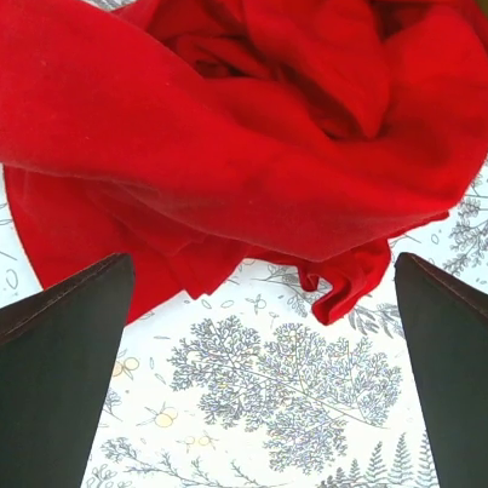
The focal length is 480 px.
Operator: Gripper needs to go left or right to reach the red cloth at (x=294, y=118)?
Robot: right
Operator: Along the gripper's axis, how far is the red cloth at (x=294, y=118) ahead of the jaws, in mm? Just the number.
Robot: 56
